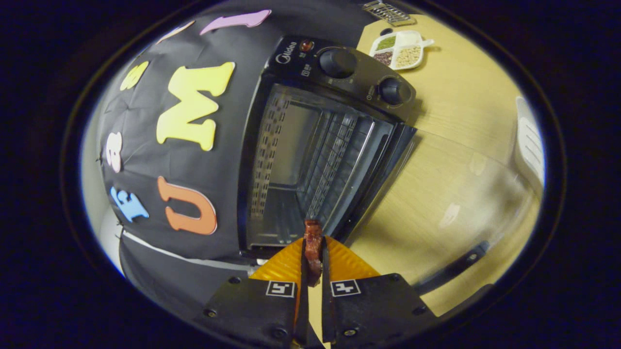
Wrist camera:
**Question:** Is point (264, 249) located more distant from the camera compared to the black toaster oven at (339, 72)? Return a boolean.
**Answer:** True

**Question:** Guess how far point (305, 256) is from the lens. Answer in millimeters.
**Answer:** About 103 millimeters.

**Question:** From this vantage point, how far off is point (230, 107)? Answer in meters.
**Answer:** About 0.405 meters.

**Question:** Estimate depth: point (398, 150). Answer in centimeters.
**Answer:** About 17.8 centimeters.

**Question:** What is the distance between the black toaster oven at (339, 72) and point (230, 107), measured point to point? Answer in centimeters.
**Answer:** About 44.9 centimeters.

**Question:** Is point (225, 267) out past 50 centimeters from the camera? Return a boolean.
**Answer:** True

